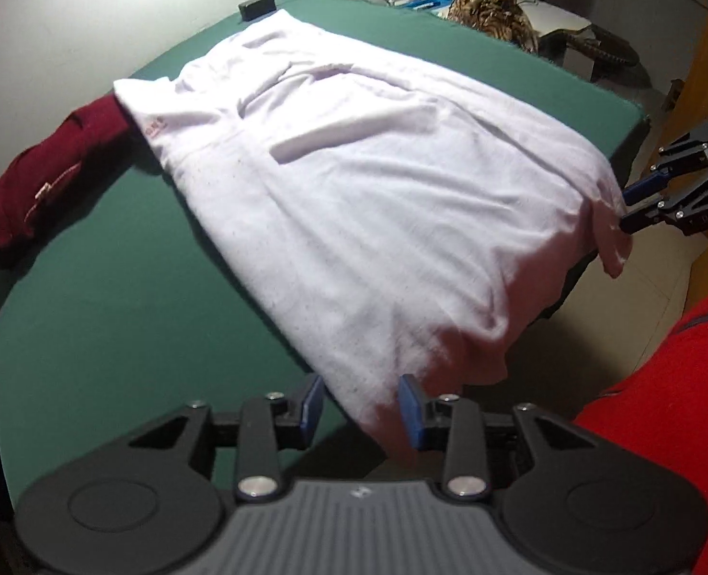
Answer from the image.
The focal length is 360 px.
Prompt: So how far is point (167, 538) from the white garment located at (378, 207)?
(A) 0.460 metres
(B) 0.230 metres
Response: (B) 0.230 metres

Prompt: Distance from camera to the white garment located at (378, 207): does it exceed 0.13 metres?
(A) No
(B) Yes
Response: (B) Yes

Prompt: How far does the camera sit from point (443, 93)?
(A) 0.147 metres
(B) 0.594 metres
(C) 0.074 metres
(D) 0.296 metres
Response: (D) 0.296 metres

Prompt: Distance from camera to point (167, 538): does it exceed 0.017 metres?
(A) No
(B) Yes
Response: (B) Yes

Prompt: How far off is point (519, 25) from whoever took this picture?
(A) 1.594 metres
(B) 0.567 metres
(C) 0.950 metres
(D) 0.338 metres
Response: (B) 0.567 metres

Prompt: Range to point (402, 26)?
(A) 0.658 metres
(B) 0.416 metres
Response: (B) 0.416 metres

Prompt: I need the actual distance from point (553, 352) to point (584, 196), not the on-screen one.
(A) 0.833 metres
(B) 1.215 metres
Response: (A) 0.833 metres

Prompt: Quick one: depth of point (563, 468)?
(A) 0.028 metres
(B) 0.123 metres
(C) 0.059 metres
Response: (C) 0.059 metres

